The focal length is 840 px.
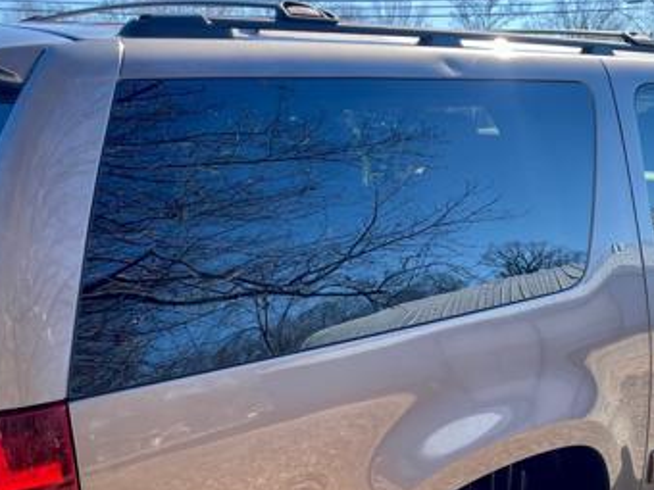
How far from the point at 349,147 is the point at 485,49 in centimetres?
63

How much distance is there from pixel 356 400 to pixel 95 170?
2.14 feet

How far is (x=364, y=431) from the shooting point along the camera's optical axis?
5.46 feet

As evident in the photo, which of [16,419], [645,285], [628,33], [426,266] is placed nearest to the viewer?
[16,419]

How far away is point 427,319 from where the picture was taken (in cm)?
185

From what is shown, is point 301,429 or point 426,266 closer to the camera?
point 301,429

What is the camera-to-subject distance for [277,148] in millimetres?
1694

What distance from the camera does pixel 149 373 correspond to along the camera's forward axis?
1.44m

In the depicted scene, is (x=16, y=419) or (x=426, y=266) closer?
(x=16, y=419)

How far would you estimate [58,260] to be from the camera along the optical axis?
55.0 inches

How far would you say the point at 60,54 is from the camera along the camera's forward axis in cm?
151

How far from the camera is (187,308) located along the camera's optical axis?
59.6 inches

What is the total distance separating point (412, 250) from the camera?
1874mm

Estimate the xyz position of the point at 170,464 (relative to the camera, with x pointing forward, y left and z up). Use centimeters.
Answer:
(143, 27, -38)

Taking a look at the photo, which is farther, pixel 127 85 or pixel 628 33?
pixel 628 33

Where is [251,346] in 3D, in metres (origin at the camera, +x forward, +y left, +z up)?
(1.57, 0.14, -0.19)

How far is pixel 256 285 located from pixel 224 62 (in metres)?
0.44

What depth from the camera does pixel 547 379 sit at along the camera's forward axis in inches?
80.2

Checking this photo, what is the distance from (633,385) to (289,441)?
117 cm

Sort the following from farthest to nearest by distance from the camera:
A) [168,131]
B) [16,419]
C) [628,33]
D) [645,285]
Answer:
[628,33] > [645,285] > [168,131] > [16,419]

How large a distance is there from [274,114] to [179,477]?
28.7 inches

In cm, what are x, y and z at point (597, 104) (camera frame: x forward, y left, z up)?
(235, -76, 40)

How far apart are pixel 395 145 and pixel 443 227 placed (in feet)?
0.73
